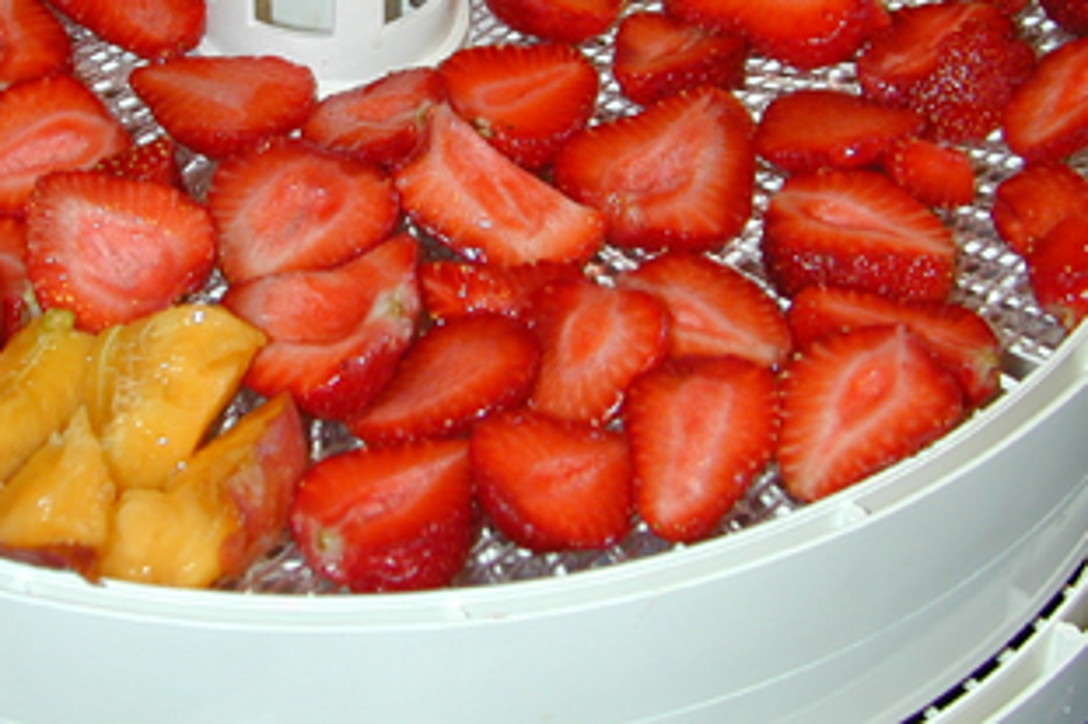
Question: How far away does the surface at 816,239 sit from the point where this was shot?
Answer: 60.6 cm

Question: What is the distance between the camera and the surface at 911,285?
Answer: 59.9 cm

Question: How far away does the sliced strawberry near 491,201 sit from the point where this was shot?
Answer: 61.2 cm

